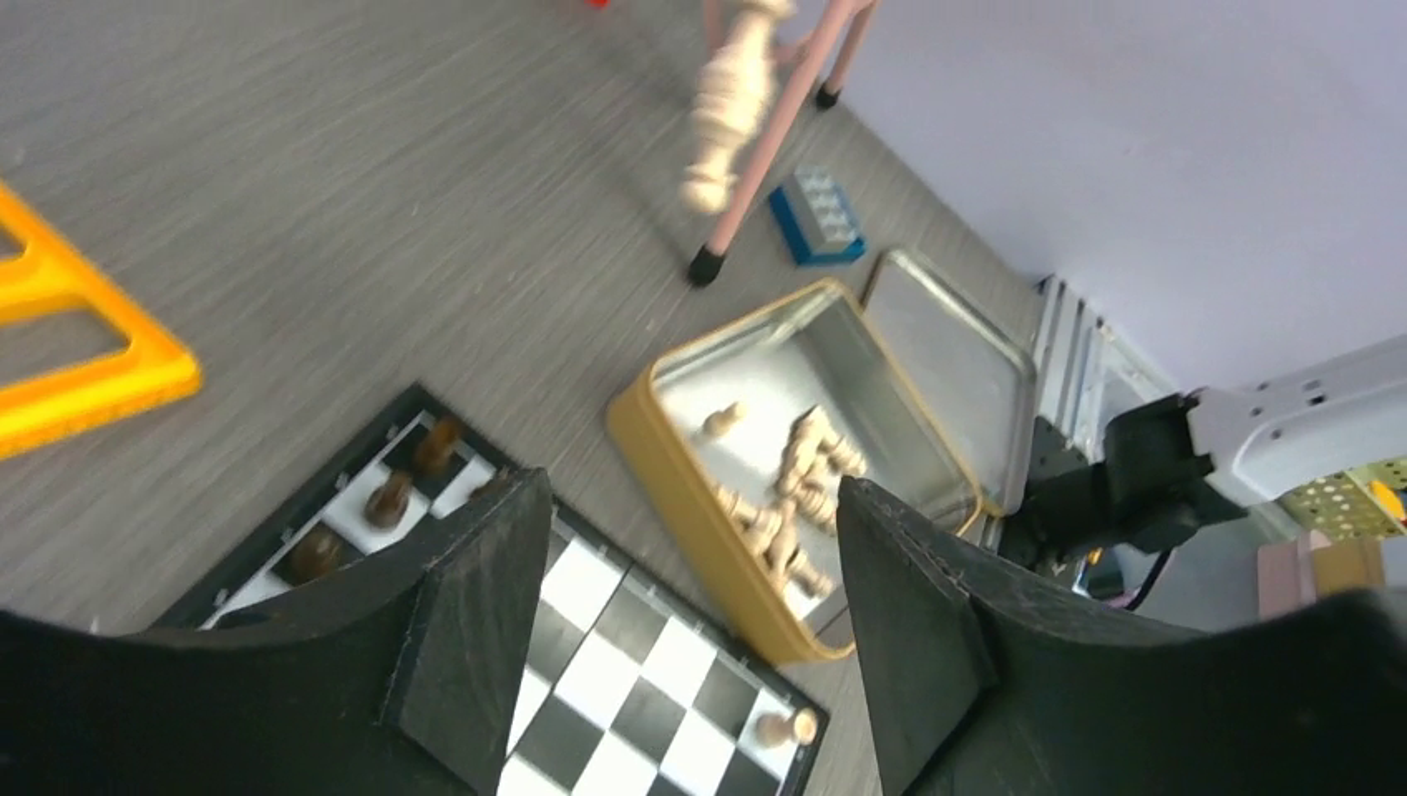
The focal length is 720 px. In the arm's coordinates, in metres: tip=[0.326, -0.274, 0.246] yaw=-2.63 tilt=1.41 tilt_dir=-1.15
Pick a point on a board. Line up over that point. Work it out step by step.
Board: pixel (647, 692)
Where the gripper would land: (463, 660)
Error right in the image: about 0.087 m
Error up in the image: about -0.010 m
Image right, in the arm's axes = (cos(yaw), sin(yaw)) = (cos(-2.63), sin(-2.63)) = (-0.872, -0.490)
Image up, in the arm's axes = (-sin(yaw), cos(yaw)) = (0.490, -0.872)
Move = error right * image right + error up * image up = 0.087 * (-0.872, -0.490) + (-0.010) * (0.490, -0.872) = (-0.081, -0.034) m
Target = tip + move = (0.326, -0.274) + (-0.081, -0.034) = (0.245, -0.308) m
Distance to move = sqrt((-0.081)^2 + (-0.034)^2) = 0.088 m
Lined up before the move (within 0.02 m)? 0.088 >= 0.02, so no
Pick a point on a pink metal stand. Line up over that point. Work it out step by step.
Pink metal stand: pixel (808, 57)
Where the gripper would land: (463, 660)
Error right in the image: about 0.119 m
Error up in the image: about 0.324 m
Image right, in the arm's axes = (cos(yaw), sin(yaw)) = (cos(-2.63), sin(-2.63)) = (-0.872, -0.490)
Image up, in the arm's axes = (-sin(yaw), cos(yaw)) = (0.490, -0.872)
Move = error right * image right + error up * image up = 0.119 * (-0.872, -0.490) + 0.324 * (0.490, -0.872) = (0.055, -0.341) m
Target = tip + move = (0.326, -0.274) + (0.055, -0.341) = (0.381, -0.615) m
Distance to move = sqrt(0.055^2 + (-0.341)^2) = 0.345 m
Lined up before the move (within 0.02 m)? 0.345 >= 0.02, so no
